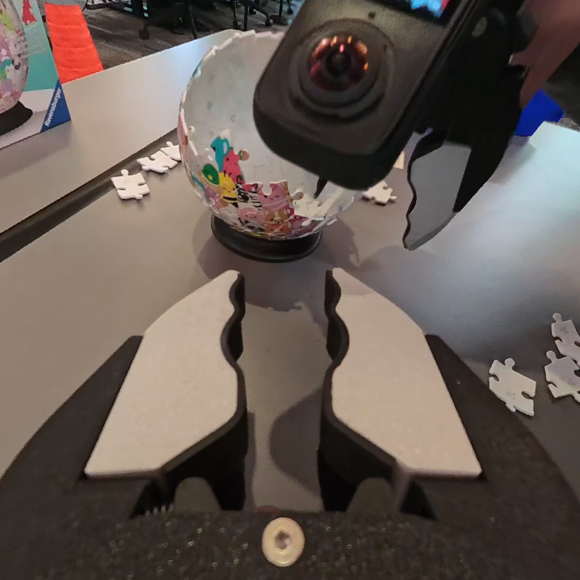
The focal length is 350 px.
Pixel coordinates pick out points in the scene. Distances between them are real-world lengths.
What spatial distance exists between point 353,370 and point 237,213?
15.5 cm

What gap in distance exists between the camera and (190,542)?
0.05 m

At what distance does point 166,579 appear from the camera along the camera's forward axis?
4.4 cm

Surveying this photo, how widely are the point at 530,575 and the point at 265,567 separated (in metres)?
0.04

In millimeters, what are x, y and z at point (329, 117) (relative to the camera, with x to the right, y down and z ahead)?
(10, -44, 90)

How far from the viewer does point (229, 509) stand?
0.15m

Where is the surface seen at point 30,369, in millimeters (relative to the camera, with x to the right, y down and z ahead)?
(-135, 41, 180)

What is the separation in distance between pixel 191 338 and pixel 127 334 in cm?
13.1

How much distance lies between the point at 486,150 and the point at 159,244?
8.31 inches

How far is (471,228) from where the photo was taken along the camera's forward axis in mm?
335

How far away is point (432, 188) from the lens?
18.8 cm

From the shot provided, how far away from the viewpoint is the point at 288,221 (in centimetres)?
21.3

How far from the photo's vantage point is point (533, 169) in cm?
45.0

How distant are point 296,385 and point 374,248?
146 mm

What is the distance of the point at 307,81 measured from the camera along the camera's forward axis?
0.09 m

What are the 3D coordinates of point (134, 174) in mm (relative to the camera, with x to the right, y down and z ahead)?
(-137, -103, 310)

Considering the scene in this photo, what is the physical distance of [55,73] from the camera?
0.32m
